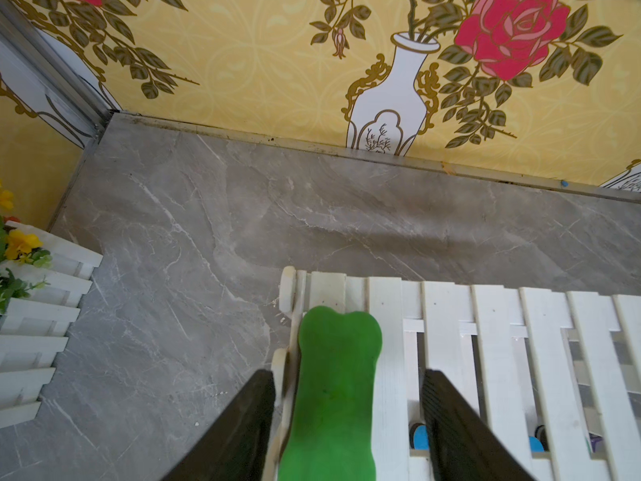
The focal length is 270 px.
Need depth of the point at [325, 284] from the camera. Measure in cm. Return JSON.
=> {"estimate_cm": 15.1}
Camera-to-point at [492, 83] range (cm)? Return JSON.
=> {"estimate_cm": 36.8}
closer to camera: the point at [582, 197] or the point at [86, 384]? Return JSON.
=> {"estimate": "point at [86, 384]"}
